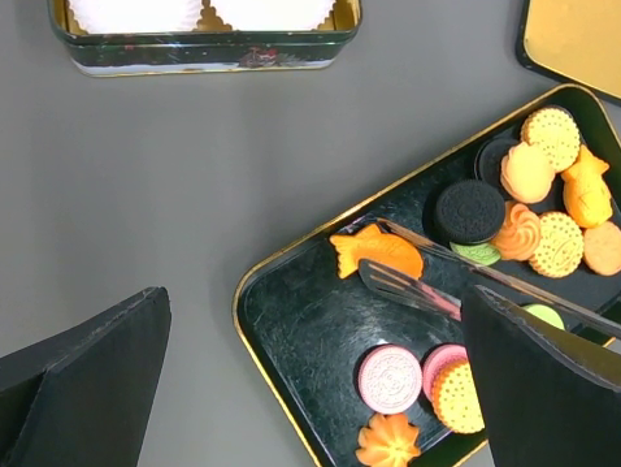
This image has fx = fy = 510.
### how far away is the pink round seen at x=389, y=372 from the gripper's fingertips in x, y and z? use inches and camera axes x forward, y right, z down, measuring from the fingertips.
(7.3, 2.0, 2.8)

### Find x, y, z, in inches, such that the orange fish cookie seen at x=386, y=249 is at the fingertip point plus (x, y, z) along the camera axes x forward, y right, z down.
(7.2, 1.9, -0.4)

